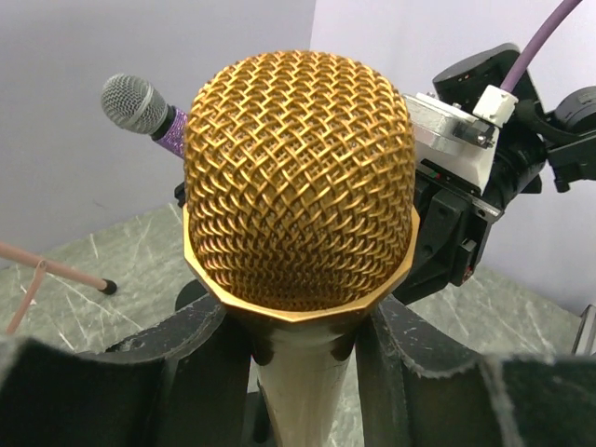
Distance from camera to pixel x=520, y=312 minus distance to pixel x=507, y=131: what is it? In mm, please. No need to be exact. 335 millimeters
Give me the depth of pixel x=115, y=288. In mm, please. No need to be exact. 594 millimeters
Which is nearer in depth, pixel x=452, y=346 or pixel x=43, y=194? pixel x=452, y=346
